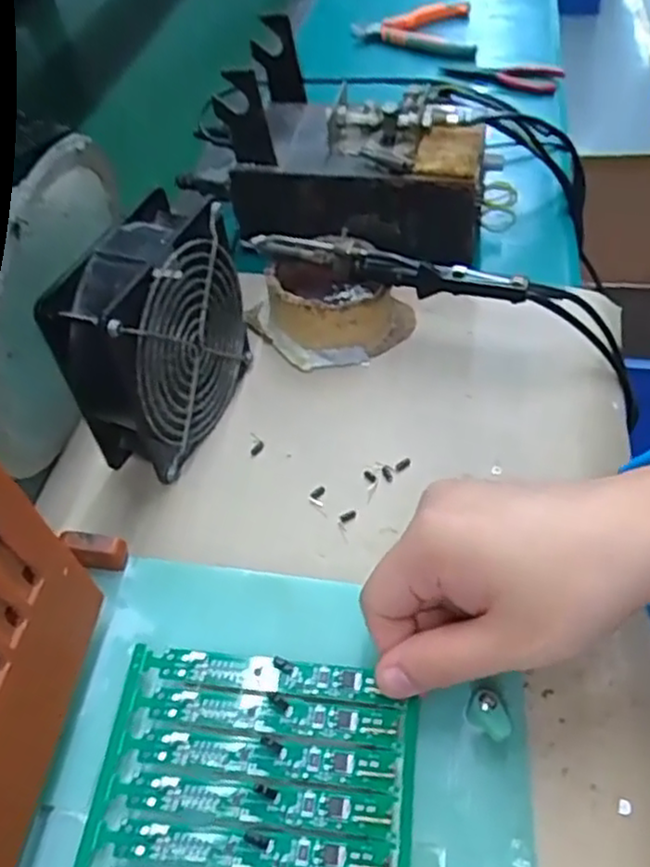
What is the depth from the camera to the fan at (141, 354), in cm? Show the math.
Opposite edges: (158, 188), (158, 480)
Actual size across the view ≈ 16.8 cm
Size in the image = 480 − 188 = 292 px
Focal length ≈ 710 px
Distance from the camera = focal length × actual size ÷ size in the image = 710 × 16.8 ÷ 292 = 40.8 cm
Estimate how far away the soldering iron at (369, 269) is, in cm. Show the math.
Opposite edges: (252, 237), (524, 301)
Actual size across the view ≈ 18.0 cm
Size in the image = √((524 − 252)² + (301 − 237)²) = 279 px
Distance from the camera = focal length × actual size ÷ size in the image = 710 × 18.0 ÷ 279 = 45.8 cm
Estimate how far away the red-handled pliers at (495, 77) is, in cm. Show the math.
Opposite edges: (441, 71), (562, 78)
Actual size across the view ≈ 12.9 cm
Size in the image = √((562 − 441)² + (78 − 71)²) = 121 px
Distance from the camera = focal length × actual size ÷ size in the image = 710 × 12.9 ÷ 121 = 75.7 cm
